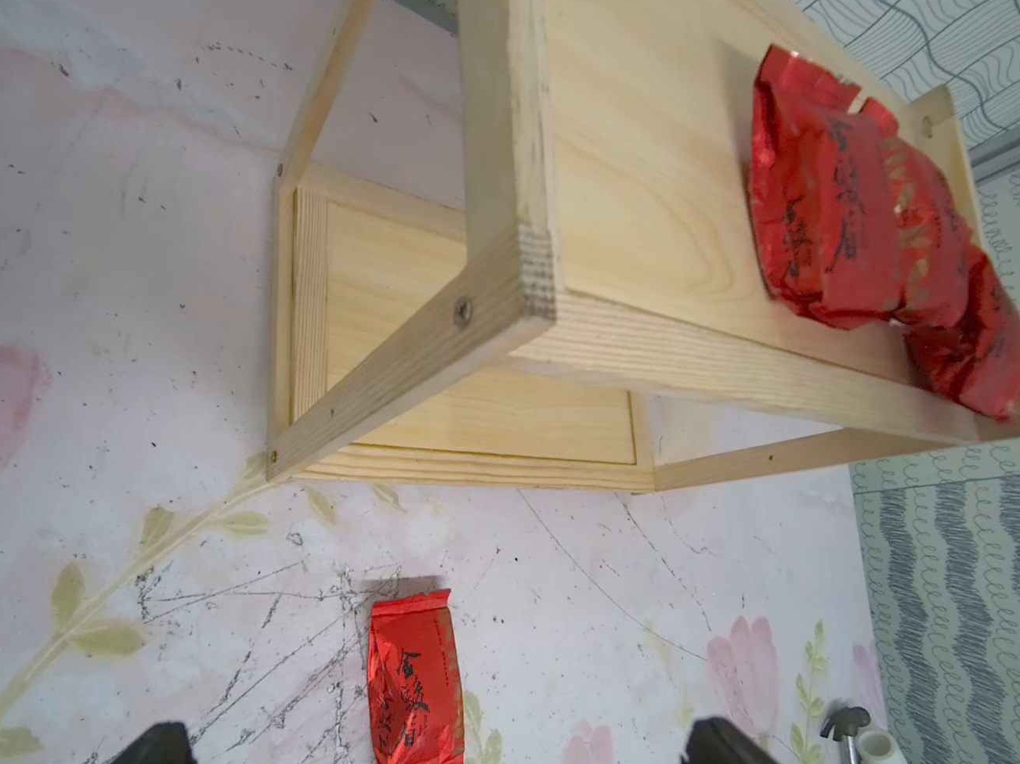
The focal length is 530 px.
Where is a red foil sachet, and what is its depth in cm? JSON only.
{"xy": [414, 662], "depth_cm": 30.2}
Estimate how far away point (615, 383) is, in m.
0.145
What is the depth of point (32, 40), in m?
0.276
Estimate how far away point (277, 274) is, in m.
0.304
